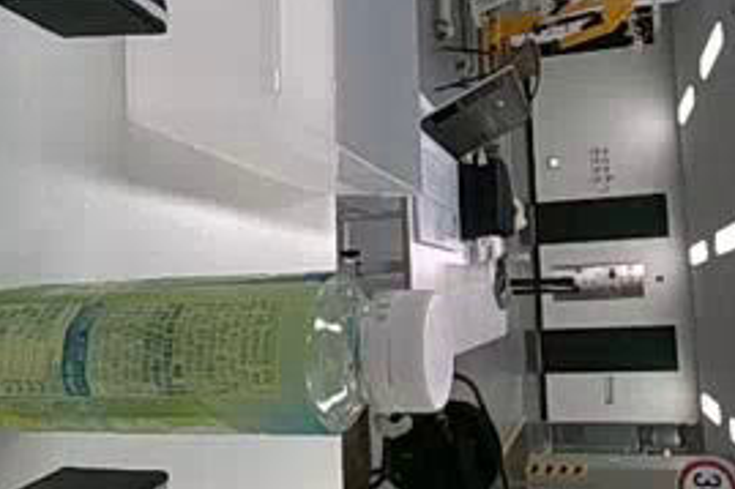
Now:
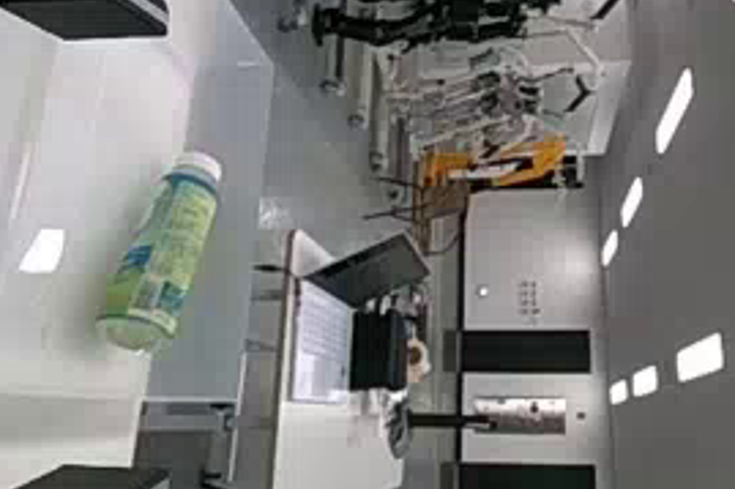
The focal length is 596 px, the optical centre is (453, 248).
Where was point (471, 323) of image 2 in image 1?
[543, 196]
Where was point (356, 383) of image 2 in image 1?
[466, 231]
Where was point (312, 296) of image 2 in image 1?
[425, 142]
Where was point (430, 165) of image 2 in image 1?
[493, 31]
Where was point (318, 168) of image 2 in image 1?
hidden
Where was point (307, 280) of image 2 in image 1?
[420, 126]
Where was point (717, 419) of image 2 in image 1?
out of view
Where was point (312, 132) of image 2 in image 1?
hidden
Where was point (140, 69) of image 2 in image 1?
out of view
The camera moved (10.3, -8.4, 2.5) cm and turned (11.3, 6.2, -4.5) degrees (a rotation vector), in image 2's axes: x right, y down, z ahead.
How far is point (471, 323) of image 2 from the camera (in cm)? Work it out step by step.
Match in image 1: (543, 196)
Lens distortion: small
With the camera's turn undone = (543, 196) rotated by (-11.3, -6.2, 4.5) degrees = (477, 319)
Parallax in x = 477 - 471 = 6 px, too small to triangulate
Estimated depth ≈ 742.4 cm
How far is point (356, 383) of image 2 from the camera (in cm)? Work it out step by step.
Match in image 1: (466, 231)
Lens distortion: small
With the camera's turn undone = (466, 231) rotated by (-11.3, -6.2, 4.5) degrees = (398, 348)
Parallax in x = 398 - 356 = 42 px
Pixels from centre = 398 - 453 = -55 px
Depth = (focal length · move right - pixels from centre · move ahead) / parallax = (596 · 10.3 - (-55) · 2.5) / 42 = (6138.8 - (-137.5)) / 42 = 6276.3 / 42 = 149.4 cm
